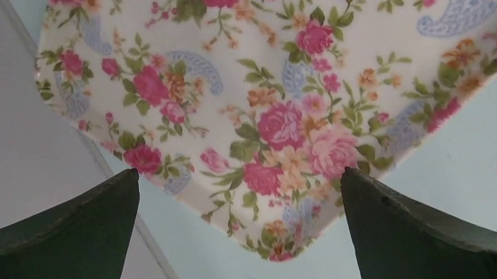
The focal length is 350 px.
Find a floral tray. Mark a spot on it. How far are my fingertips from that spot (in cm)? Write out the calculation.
Where the fingertips would meet: at (240, 175), depth: about 14.9 cm
Floral tray: at (248, 56), depth: about 19.3 cm
Ahead = object depth - fingertip depth = 19.3 - 14.9 = 4.4 cm
Right of the fingertips: about 0.4 cm
Down from the fingertips: about -6.0 cm
Straight-line distance = sqrt(ahead^2 + right^2 + down^2) = sqrt(4.4^2 + 0.4^2 + (-6.0)^2) = 7.5 cm
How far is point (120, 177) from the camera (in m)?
0.129
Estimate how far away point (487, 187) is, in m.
0.184
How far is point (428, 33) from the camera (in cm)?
16.1
